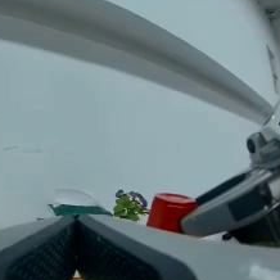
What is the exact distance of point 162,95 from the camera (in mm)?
922

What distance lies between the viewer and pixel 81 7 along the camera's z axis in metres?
0.533

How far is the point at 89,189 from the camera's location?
0.656m

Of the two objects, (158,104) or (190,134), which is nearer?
(158,104)

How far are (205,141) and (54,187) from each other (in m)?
0.912

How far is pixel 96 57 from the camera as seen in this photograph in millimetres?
676

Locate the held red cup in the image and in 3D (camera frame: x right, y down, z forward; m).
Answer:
(172, 211), at (0.036, 0.073, 0.206)

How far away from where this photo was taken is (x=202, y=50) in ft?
2.913

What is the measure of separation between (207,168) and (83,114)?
0.858 m

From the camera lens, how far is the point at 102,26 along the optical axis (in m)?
0.659

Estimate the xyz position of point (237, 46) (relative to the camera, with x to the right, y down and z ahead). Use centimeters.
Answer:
(68.5, -59.2, 124.9)

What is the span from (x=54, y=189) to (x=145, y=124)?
460 millimetres

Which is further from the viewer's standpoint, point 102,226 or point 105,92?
point 105,92

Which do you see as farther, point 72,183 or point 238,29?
point 238,29

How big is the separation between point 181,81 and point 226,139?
604mm

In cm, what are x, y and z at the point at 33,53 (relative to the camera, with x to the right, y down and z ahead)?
(-32.3, -27.9, 51.0)

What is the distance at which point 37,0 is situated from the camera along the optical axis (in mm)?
464

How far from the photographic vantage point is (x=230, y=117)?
145.5cm
